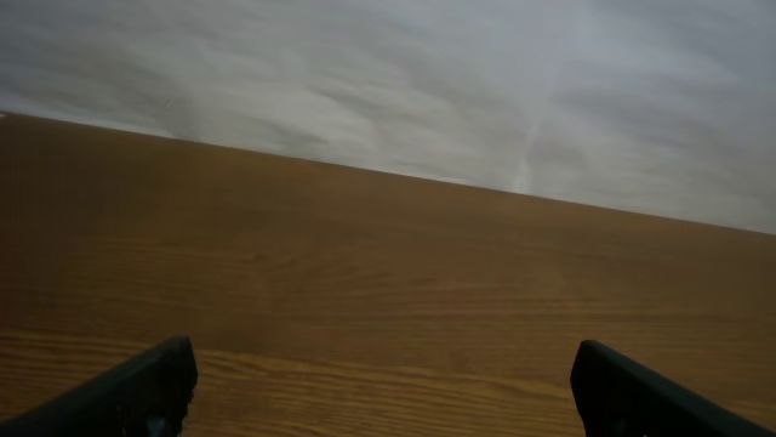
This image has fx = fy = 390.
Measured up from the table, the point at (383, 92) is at 12.6 centimeters.
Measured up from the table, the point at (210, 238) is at 0.0 centimeters.
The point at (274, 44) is 16.6 centimeters above the table.
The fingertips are 17.5 centimeters off the table.
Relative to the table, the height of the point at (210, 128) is 2.6 centimeters.
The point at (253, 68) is 12.9 centimeters above the table.
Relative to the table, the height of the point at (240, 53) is 14.7 centimeters.
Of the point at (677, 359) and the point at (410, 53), the point at (410, 53) is higher.
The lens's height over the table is 25.3 centimeters.
